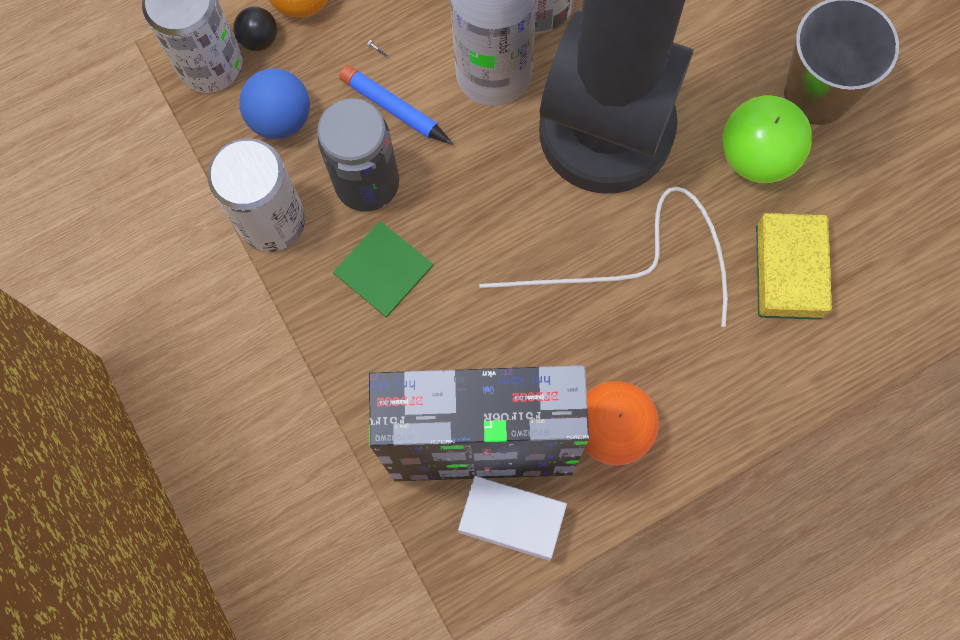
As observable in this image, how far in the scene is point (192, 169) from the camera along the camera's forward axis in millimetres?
1945

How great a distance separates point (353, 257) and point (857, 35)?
0.516 m

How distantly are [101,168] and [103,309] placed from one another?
0.250 meters

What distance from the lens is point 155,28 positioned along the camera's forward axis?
1.026m

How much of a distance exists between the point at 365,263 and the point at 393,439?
288mm

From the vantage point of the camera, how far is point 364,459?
40.99 inches

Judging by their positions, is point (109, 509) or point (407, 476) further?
point (109, 509)

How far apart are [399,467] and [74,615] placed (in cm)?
40.7

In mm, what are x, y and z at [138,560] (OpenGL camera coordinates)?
(-430, -303, -1446)

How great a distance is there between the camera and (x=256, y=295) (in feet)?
6.184

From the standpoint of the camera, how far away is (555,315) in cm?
107.3

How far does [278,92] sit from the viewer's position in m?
1.066

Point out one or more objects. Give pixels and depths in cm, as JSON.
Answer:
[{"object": "ball", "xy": [274, 103], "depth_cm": 106.5}]

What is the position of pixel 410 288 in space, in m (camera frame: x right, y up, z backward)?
(-0.065, 0.030, -1.077)

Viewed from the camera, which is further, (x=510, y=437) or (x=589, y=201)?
(x=589, y=201)

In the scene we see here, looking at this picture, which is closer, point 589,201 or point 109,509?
point 589,201

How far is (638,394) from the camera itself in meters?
0.993

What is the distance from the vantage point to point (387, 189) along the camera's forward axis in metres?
1.070
